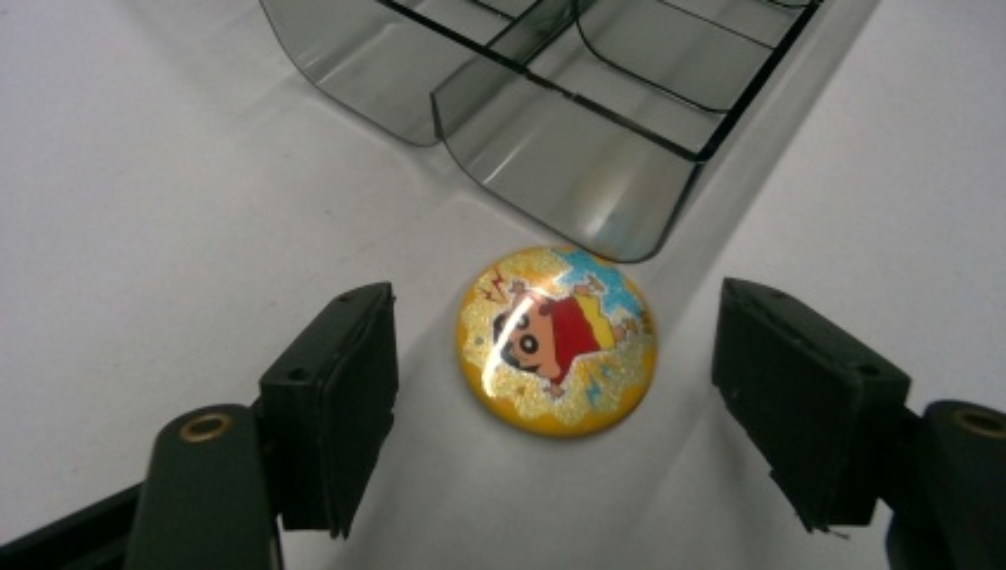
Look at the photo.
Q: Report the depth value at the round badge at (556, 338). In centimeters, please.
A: 11.1 centimeters
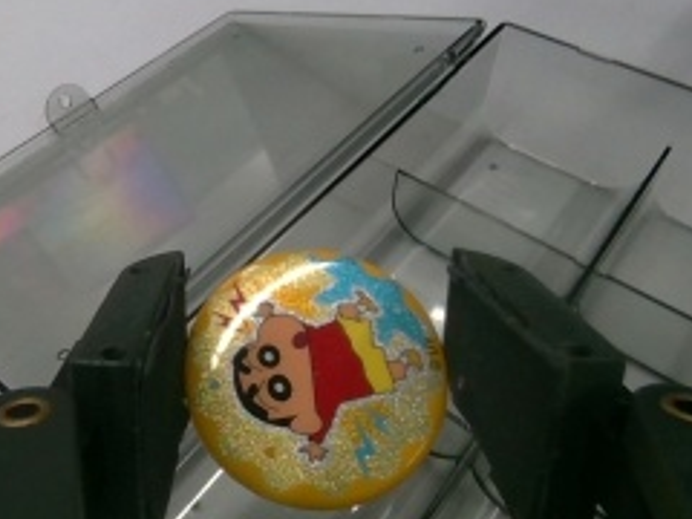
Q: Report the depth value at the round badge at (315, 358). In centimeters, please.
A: 9.0 centimeters
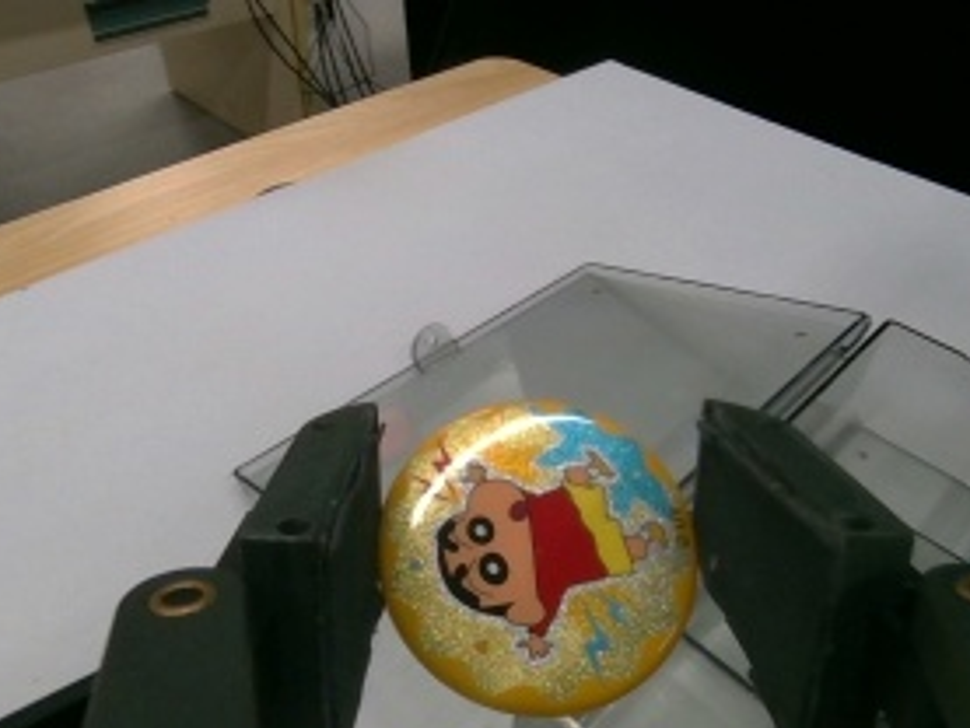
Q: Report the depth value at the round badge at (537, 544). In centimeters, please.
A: 8.8 centimeters
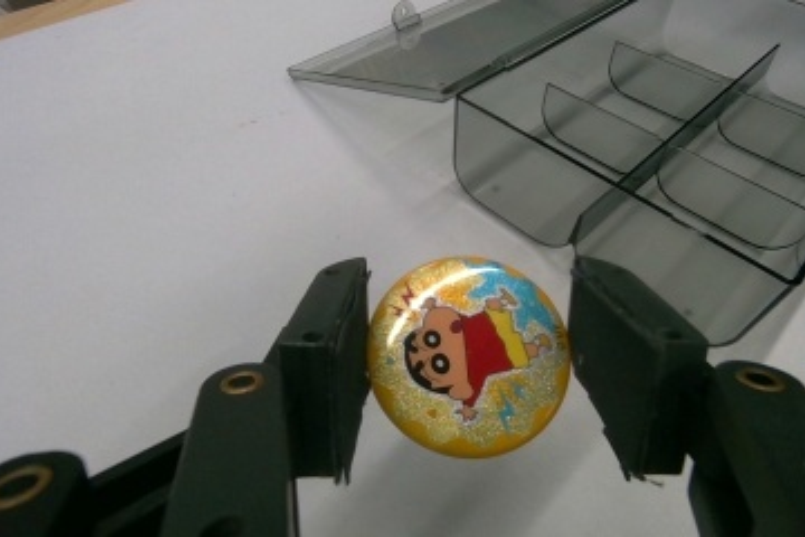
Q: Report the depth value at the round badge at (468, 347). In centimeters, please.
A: 8.9 centimeters
